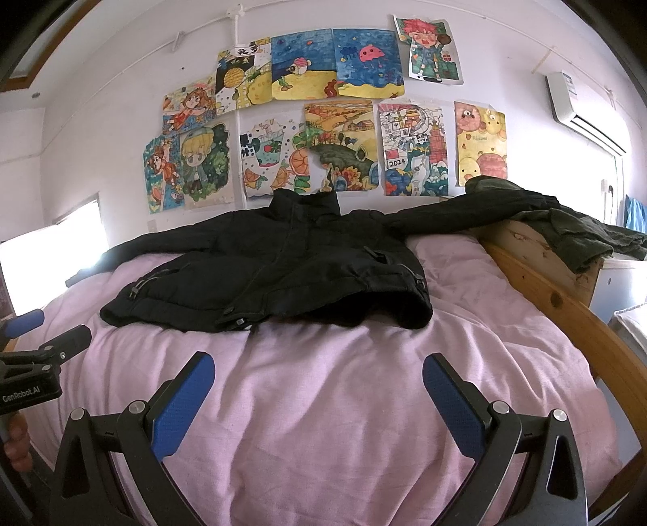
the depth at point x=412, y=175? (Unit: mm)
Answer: 845 mm
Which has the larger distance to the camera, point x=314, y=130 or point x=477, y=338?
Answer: point x=314, y=130
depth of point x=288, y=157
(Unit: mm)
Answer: 860 mm
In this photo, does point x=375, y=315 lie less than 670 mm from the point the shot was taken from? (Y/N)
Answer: Y
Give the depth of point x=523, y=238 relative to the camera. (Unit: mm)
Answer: 373 mm
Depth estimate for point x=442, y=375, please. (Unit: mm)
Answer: 90 mm
